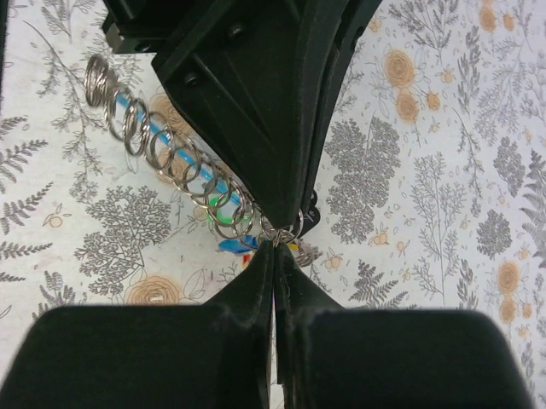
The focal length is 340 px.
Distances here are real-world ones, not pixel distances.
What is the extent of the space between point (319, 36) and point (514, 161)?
426 mm

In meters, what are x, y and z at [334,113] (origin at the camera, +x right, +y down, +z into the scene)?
(0.056, -0.090, 0.318)

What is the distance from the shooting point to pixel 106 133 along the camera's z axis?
9.62 inches

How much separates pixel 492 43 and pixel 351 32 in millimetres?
396

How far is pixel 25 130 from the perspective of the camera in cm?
22.6

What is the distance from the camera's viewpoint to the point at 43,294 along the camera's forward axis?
22.9cm

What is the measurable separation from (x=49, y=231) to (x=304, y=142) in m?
0.203

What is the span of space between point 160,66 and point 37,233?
17.4cm

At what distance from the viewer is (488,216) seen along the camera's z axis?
1.298 feet

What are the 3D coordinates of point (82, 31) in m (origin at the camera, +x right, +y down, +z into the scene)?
(-0.140, -0.129, 0.239)

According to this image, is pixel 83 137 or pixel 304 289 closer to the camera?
pixel 304 289

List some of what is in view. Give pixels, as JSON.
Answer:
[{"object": "keyring", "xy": [162, 152]}]

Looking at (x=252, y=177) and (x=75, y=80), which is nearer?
(x=252, y=177)

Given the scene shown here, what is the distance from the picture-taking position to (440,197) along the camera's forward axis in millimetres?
367

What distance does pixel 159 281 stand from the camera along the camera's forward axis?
258mm

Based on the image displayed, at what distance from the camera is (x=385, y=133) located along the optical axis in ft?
1.113

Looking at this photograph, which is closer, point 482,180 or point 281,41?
point 281,41

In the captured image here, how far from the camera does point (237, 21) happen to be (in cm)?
10.9
